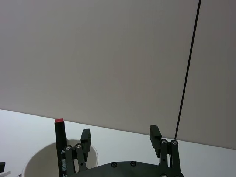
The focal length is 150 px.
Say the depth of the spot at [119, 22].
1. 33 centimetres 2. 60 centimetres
1.
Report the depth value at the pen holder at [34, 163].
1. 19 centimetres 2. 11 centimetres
1.
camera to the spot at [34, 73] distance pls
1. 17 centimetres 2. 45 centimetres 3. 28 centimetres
2.
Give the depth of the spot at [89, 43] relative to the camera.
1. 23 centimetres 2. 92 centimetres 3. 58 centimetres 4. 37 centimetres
4.
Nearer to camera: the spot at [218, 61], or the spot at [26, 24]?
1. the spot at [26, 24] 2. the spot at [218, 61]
2.
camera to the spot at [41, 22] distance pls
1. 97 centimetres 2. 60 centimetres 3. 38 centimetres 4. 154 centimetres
3.
